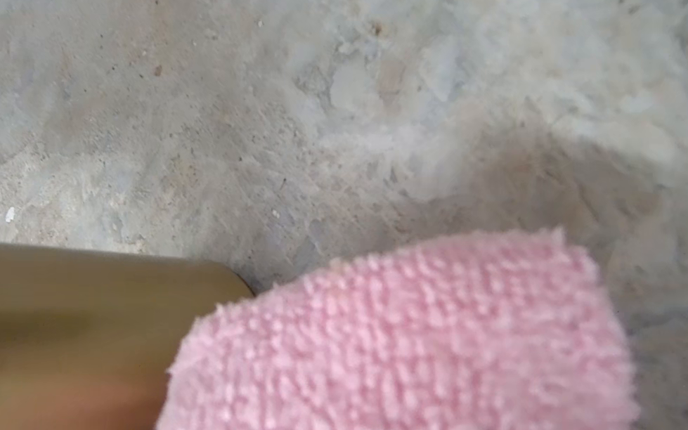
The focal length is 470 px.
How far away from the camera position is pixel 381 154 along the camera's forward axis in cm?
11.9

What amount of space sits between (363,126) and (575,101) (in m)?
0.046

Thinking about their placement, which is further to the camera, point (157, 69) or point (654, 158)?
point (157, 69)

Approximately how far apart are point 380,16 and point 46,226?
17.0 centimetres

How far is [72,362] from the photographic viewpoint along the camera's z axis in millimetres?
74

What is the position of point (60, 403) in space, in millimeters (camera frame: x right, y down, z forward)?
(-47, 29, 71)

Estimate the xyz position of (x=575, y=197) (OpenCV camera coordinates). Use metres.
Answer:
(0.043, -0.003, 0.098)

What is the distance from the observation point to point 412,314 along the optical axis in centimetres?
7.2

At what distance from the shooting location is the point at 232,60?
149 millimetres

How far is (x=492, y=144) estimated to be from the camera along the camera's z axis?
4.19 inches

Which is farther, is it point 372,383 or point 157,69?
point 157,69

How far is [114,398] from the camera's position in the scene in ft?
0.254

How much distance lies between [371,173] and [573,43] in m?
0.048

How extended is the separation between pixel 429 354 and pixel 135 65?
6.24 inches

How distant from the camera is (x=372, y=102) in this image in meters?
0.122

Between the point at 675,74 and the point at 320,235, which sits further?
the point at 320,235

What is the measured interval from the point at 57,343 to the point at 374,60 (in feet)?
0.306

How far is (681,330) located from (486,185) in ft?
0.132

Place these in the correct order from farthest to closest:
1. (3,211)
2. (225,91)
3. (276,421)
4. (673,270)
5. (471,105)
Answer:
(3,211) → (225,91) → (471,105) → (673,270) → (276,421)

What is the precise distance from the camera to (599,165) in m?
0.097

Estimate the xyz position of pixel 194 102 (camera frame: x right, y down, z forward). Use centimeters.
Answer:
(-5.2, -3.5, 15.6)

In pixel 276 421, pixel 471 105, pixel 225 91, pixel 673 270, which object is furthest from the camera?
pixel 225 91

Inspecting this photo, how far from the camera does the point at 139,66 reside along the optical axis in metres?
0.174
